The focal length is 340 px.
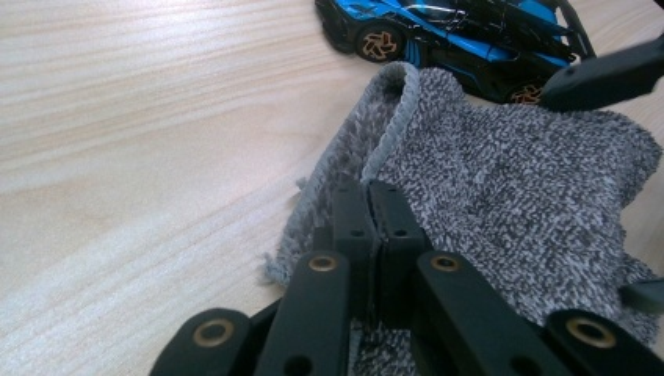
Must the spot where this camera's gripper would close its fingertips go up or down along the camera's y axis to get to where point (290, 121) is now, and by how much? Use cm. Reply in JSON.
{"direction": "up", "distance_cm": 3.6}

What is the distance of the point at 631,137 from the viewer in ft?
0.38

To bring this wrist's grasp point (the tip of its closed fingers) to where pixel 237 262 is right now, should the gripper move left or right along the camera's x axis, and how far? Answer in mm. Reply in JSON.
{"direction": "left", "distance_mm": 42}

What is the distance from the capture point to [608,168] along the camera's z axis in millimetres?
105

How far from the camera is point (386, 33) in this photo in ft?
0.52

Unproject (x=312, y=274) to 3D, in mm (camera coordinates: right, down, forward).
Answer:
(-4, 16, 65)

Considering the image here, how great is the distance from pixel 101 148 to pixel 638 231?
26.1 centimetres

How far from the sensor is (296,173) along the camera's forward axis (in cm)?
13.5

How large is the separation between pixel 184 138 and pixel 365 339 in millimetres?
95

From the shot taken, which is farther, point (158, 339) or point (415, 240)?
point (158, 339)

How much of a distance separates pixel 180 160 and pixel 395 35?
0.366 feet

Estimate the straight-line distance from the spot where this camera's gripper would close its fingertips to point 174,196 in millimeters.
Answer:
64

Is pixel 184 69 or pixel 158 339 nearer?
pixel 158 339

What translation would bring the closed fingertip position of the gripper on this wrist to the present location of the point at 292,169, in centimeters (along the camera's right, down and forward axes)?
(-2.6, -1.5, 2.1)

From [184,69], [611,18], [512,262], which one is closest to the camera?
[512,262]

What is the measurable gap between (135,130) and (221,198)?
0.130ft

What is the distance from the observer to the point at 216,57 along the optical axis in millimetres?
146

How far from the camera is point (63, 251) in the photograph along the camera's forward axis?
100 mm

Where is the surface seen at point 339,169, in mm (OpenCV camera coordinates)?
(2, -5, 98)

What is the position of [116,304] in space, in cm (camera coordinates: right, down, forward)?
(-6.3, 3.4, 9.9)

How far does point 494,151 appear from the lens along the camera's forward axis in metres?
0.11

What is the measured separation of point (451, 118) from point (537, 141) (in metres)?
0.03

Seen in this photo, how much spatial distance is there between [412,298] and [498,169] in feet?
0.20

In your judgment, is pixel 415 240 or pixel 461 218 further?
pixel 461 218

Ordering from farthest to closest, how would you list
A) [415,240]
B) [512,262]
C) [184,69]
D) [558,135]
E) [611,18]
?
[611,18] > [184,69] > [558,135] > [512,262] > [415,240]

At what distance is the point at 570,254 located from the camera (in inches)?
3.65

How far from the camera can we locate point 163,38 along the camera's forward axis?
14.1 centimetres
